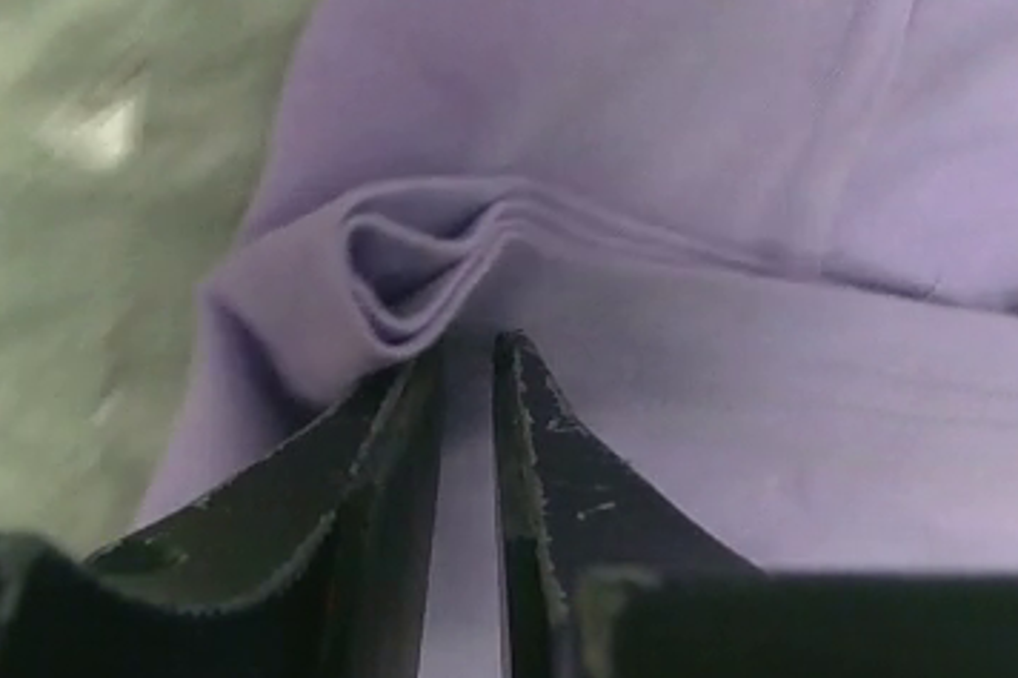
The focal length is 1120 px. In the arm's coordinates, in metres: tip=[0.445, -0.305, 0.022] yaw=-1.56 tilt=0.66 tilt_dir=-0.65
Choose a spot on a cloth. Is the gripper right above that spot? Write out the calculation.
Cloth: pixel (870, 21)
Going straight down, the gripper lands at: (451, 342)
Gap right in the image ≈ 0.061 m
Gap up in the image ≈ 0.040 m
Image right, in the arm's axes = (cos(yaw), sin(yaw)) = (cos(-1.56), sin(-1.56)) = (0.011, -1.000)
Image up, in the arm's axes = (-sin(yaw), cos(yaw)) = (1.000, 0.011)
Move = gap right × image right + gap up × image up = 0.061 × (0.011, -1.000) + 0.040 × (1.000, 0.011) = (0.041, -0.061) m
Target = tip + move = (0.445, -0.305) + (0.041, -0.061) = (0.486, -0.366) m
Distance to move = √(0.041² + (-0.061)²) = 0.073 m
Lined up (within 0.02 m)? 0.073 ≥ 0.02, so no
